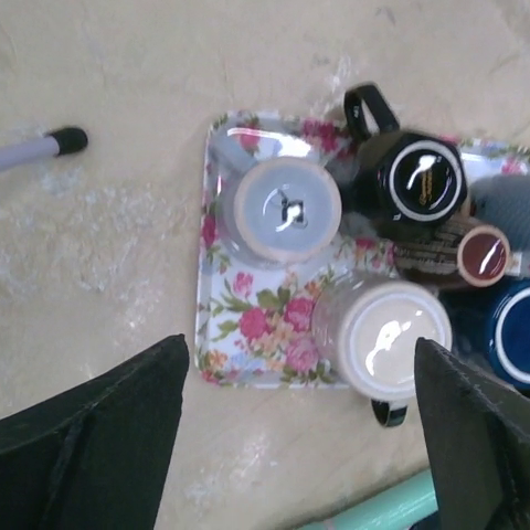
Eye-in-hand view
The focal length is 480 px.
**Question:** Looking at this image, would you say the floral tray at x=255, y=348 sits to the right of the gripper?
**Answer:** no

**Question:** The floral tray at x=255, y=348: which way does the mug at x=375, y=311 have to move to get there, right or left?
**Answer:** left

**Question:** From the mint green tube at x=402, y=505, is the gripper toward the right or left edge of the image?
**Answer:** left

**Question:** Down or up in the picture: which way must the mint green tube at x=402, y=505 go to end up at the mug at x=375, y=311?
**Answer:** up

